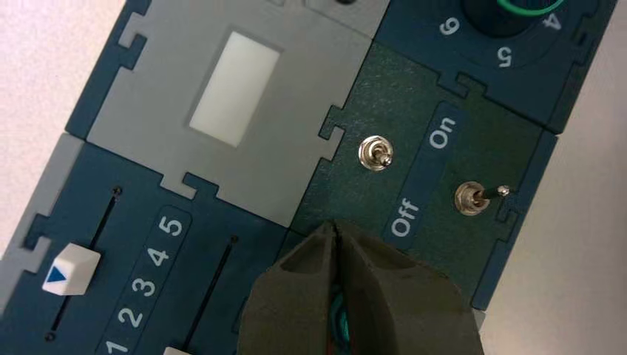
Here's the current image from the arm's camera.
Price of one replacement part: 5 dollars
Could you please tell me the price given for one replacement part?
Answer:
5 dollars
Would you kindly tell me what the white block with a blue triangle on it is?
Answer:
It is the handle of a slider that moves along a slot.
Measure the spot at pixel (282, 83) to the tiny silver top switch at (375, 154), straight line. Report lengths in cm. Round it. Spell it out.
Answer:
Six centimetres
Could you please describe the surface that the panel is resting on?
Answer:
It is resting on a plain, pale, light-coloured surface.
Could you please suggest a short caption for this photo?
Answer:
Gripper over a control panel
